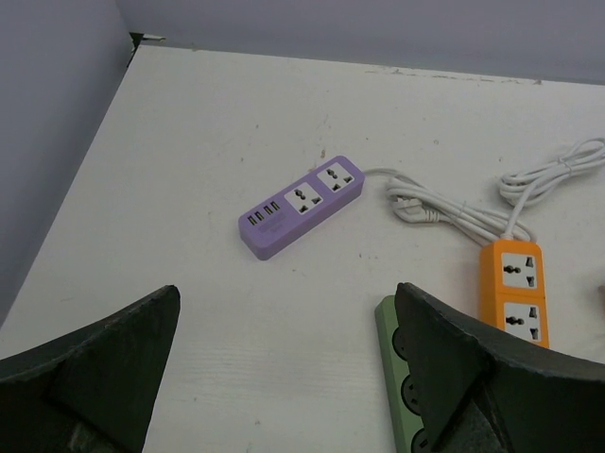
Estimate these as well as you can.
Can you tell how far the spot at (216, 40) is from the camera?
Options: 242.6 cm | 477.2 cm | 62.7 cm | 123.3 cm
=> 62.7 cm
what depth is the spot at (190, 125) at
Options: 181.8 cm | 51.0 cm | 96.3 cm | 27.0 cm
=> 51.0 cm
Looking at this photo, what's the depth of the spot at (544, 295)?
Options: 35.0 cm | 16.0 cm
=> 35.0 cm
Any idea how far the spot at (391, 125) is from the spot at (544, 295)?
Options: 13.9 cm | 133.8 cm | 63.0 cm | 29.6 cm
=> 29.6 cm
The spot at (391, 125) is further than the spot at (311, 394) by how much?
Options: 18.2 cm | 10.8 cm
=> 18.2 cm
